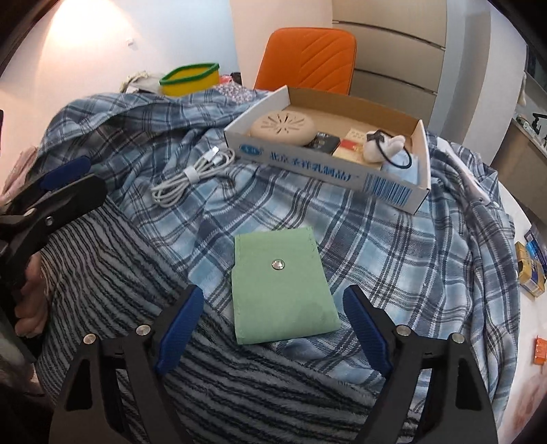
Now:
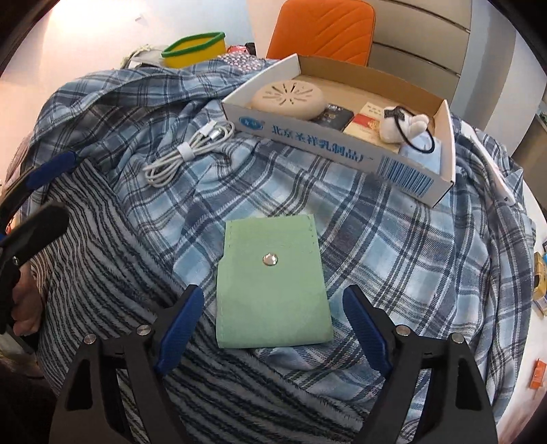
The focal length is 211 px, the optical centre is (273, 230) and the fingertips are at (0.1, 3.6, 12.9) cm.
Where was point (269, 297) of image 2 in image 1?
[280, 297]
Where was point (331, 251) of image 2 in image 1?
[329, 256]
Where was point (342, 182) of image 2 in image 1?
[333, 198]
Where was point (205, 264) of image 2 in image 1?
[218, 273]
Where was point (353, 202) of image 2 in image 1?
[344, 215]
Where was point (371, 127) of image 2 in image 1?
[356, 150]
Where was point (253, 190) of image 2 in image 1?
[257, 208]
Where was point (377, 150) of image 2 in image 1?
[363, 168]
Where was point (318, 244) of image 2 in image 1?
[318, 251]
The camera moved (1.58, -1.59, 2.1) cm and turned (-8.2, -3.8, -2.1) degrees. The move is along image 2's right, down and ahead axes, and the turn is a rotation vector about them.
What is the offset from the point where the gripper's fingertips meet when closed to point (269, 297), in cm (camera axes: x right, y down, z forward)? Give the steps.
Same point in image 1: (280, 297)
Lens distortion: small
Corrected for the turn = (280, 297) rotated by (8.2, 3.8, 2.1) degrees = (292, 266)
Disparity in y = 266 − 297 = -31 px
Pixels from centre = 266 − 230 = 36 px
Depth = (focal length × move down − pixels from centre × move ahead) ÷ disparity = (211 × (-1.59) − 36 × 2.1) ÷ (-31) = (-335.49 − 75.6) ÷ (-31) = -411.09 ÷ (-31) = 13.3 cm
Right of the camera ≈ -0.2 cm
Down from the camera ≈ 4.4 cm
Offset = (right, down, depth) − fingertips = (-0.2, 4.4, 13.3) − (0.1, 3.6, 12.9) = (-0.3, 0.8, 0.4) cm
Would the fingertips close on that exact spot? yes
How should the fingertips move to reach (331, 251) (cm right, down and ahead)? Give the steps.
Same point in image 1: (329, 256)
Lens distortion: small
Corrected for the turn = (329, 256) rotated by (8.2, 3.8, 2.1) degrees = (343, 228)
Disparity in y = 228 − 251 = -23 px
Pixels from centre = 228 − 230 = -2 px
Depth = (focal length × move down − pixels from centre × move ahead) ÷ disparity = (211 × (-1.59) − (-2) × 2.1) ÷ (-23) = (-335.49 − (-4.2)) ÷ (-23) = -331.29 ÷ (-23) = 14.4 cm
Right of the camera ≈ 4.1 cm
Down from the camera ≈ 1.5 cm
Offset = (right, down, depth) − fingertips = (4.1, 1.5, 14.4) − (0.1, 3.6, 12.9) = (4.0, -2.1, 1.5) cm
Would the fingertips close on that exact spot? no
